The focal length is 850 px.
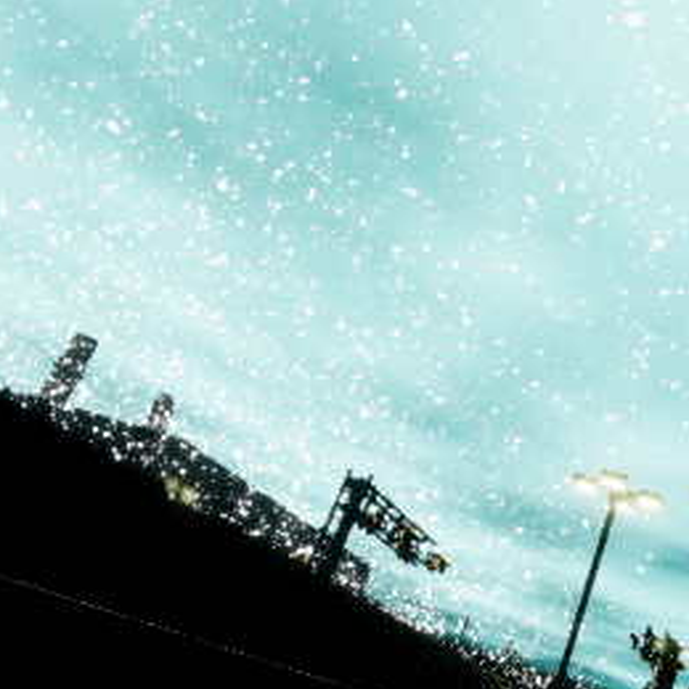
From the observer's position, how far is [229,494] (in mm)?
76727

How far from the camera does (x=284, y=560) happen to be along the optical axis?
33.3 feet

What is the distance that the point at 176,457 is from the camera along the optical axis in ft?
231

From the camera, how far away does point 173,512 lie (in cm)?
949
